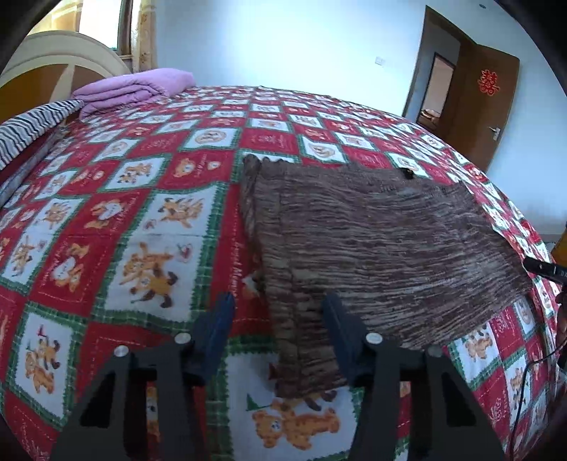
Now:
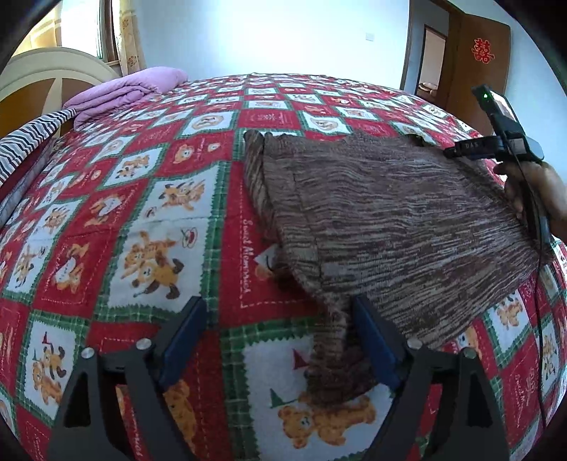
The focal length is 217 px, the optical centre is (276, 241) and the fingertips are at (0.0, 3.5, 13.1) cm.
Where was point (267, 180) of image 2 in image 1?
[256, 200]
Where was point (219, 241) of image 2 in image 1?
[212, 260]
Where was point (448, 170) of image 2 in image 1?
[432, 204]
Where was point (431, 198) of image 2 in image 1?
[409, 230]
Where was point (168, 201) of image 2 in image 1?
[167, 215]
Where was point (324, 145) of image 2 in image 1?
[316, 170]
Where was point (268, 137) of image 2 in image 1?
[266, 161]
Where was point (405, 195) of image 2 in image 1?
[381, 227]
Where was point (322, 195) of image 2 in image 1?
[301, 222]
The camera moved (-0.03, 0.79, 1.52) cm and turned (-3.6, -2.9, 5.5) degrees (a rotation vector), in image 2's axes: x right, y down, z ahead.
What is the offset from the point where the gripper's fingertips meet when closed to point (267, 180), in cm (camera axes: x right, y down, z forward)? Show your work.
Same point in image 1: (256, 200)
Lens distortion: too large to triangulate
Estimated depth ~ 15.9 cm
Right of the camera = (x - centre x) * depth / focal length = (267 - 276) * 15.9 / 217 = -0.7 cm
Down from the camera = (y - centre y) * depth / focal length = (180 - 241) * 15.9 / 217 = -4.5 cm
From the fingertips = (right, down, depth) - fingertips = (-0.7, -4.5, 15.9) - (0.0, 3.5, 13.1) = (-0.7, -8.0, 2.8) cm
If I closed now, would that point be between the fingertips? no
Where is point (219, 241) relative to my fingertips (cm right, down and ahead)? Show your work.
Same point in image 1: (212, 260)
Lens distortion: small
Corrected for the turn = (212, 260) rotated by (3.6, 2.9, -5.5) degrees = (225, 252)
Shift in y = 252 - 241 = 11 px
Pixels from centre = 252 - 241 = 11 px
Depth = (focal length * move down - pixels from centre * move ahead) / shift = (217 * 0.79 - 11 * 1.52) / 11 = (171.43 - 16.72) / 11 = 154.71 / 11 = 14.1 cm
Right of the camera = (x - centre x) * depth / focal length = (219 - 276) * 14.1 / 217 = -3.7 cm
Down from the camera = (y - centre y) * depth / focal length = (241 - 241) * 14.1 / 217 = 0.0 cm
From the fingertips = (right, down, depth) - fingertips = (-3.7, 0.0, 14.1) - (0.0, 3.5, 13.1) = (-3.7, -3.5, 1.0) cm
If I closed now, would that point be between the fingertips? no
